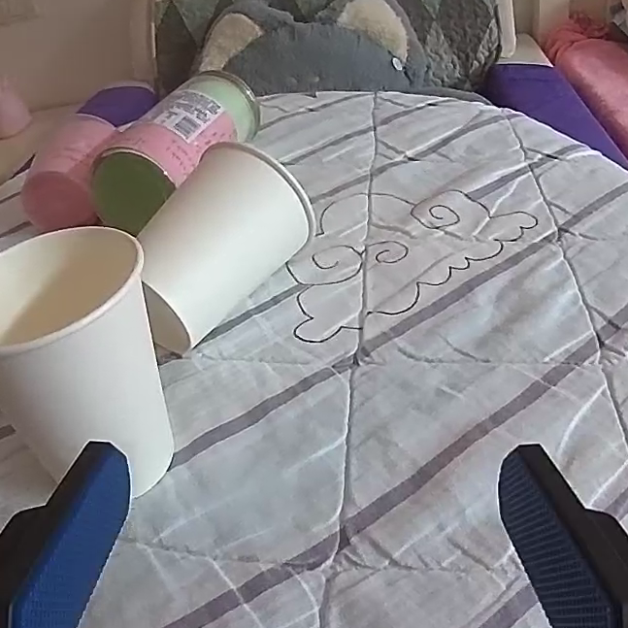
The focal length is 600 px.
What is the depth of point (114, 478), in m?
0.107
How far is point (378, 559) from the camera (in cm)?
18.1
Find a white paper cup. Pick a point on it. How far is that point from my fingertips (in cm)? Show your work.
Where the fingertips would meet: pixel (316, 464), depth ≈ 12.9 cm
White paper cup: pixel (238, 217), depth ≈ 27.1 cm
Forward = object depth - fingertip depth = 27.1 - 12.9 = 14.2 cm
Right of the fingertips ≈ -3.4 cm
Down from the fingertips ≈ -7.3 cm
Straight-line distance = √(forward² + right² + down²) = √(14.2² + (-3.4)² + (-7.3)²) = 16.3 cm
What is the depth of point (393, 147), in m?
0.418
